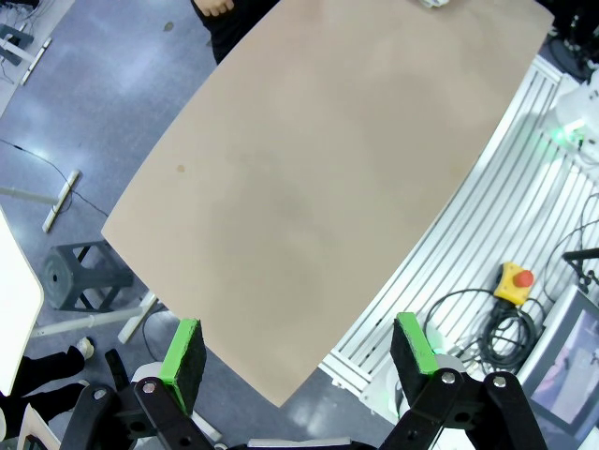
The 3D distance between the emergency stop button at column 517, row 282 and the surface at column 440, row 238 comes to 20.8 cm.
The 3D distance between the surface at column 324, row 104 and the surface at column 305, row 351 comes to 50.2 cm.
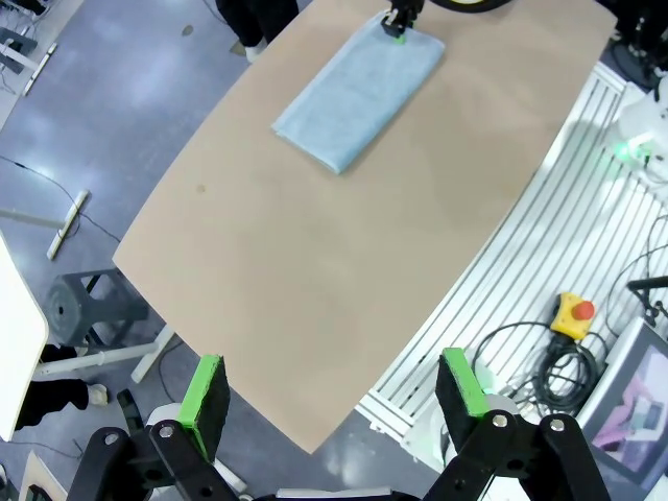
The 3D distance between the surface at column 304, row 355 and the desk at column 343, row 270 comes to 16.6 cm.
The 3D distance between the surface at column 85, row 216 and the surface at column 645, row 325 comes to 248.6 cm.
